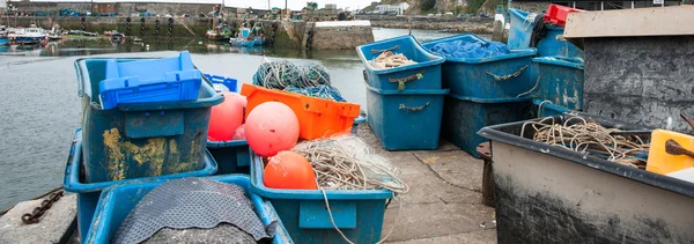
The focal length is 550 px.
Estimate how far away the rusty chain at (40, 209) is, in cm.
475.0
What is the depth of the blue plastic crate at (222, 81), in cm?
535.5
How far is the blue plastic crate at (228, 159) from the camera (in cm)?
384.0
